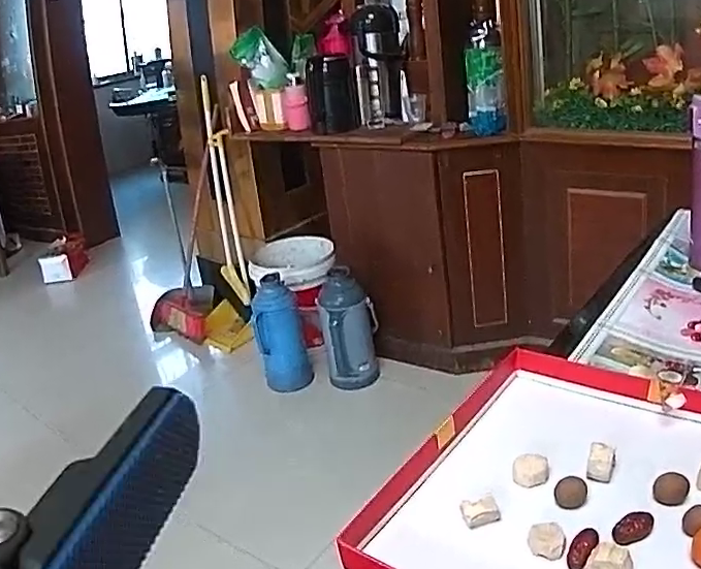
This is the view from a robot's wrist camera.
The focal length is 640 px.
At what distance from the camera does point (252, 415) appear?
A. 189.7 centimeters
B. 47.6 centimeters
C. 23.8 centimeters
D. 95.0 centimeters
A. 189.7 centimeters

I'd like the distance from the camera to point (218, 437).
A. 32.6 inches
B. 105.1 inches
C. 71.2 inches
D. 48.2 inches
C. 71.2 inches

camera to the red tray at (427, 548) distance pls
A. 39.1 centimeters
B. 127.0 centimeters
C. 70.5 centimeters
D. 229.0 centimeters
A. 39.1 centimeters

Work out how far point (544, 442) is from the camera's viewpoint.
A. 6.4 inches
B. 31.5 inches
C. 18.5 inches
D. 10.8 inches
C. 18.5 inches

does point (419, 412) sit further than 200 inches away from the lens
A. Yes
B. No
B. No

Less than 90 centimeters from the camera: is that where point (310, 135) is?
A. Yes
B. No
B. No

